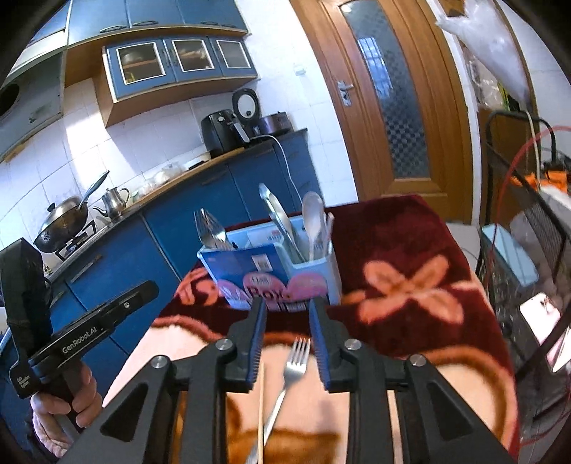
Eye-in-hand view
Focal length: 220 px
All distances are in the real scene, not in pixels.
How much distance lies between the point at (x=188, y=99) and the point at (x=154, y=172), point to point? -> About 605 mm.
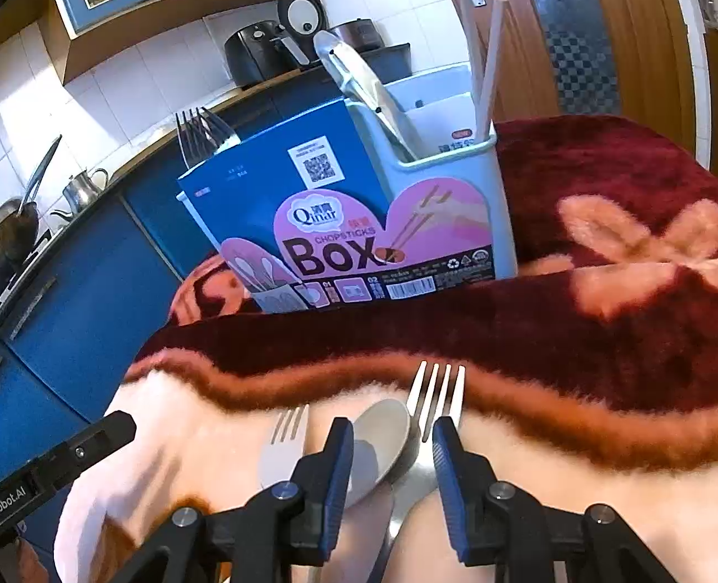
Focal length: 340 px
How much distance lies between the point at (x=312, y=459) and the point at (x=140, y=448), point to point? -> About 198 mm.
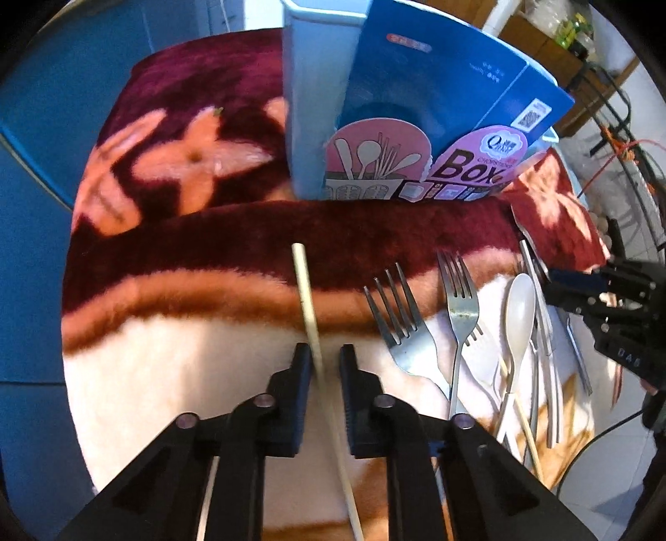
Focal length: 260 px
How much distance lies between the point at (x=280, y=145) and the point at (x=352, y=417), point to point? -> About 171 mm.
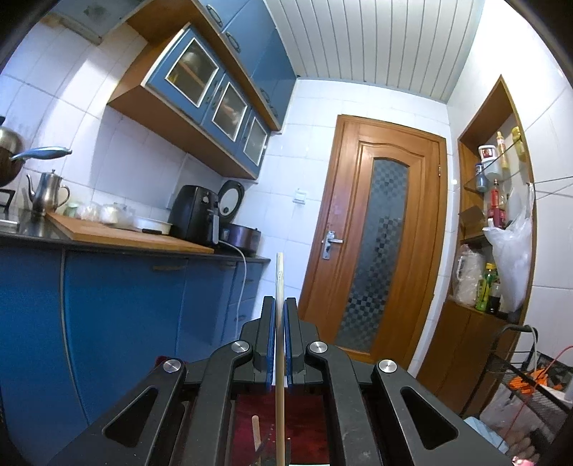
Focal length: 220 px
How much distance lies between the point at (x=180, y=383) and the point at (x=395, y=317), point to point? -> About 1454 mm.
